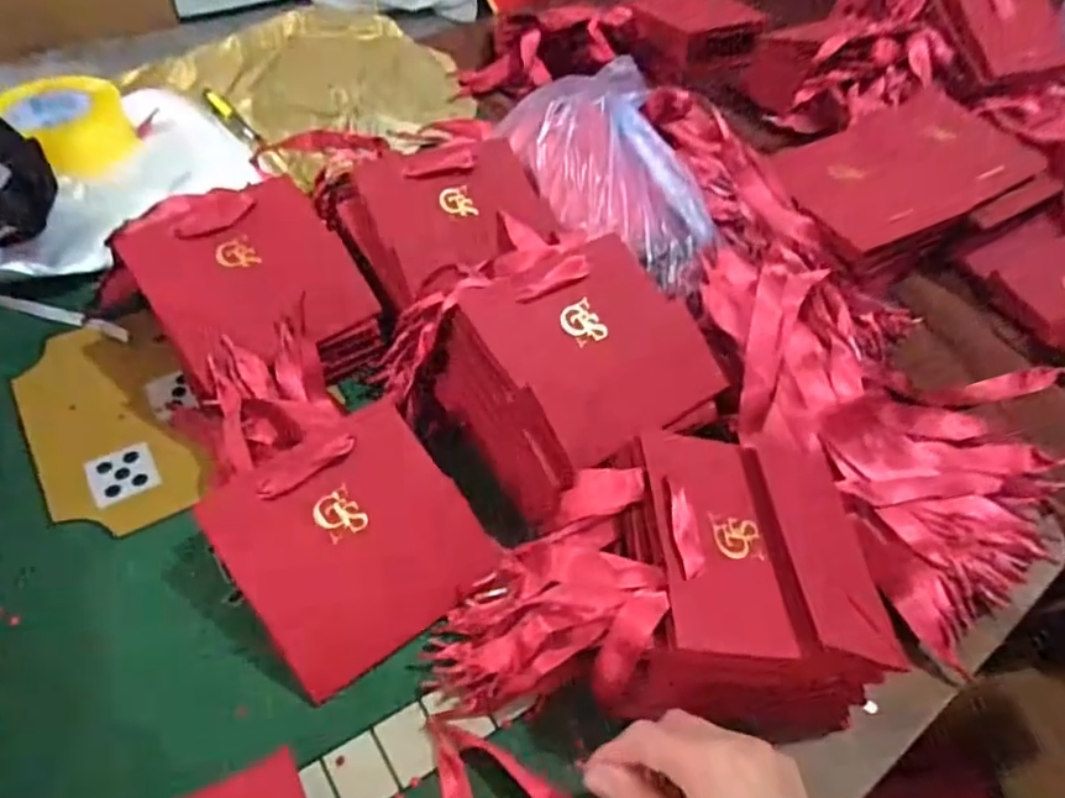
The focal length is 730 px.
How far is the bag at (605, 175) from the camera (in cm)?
61.3
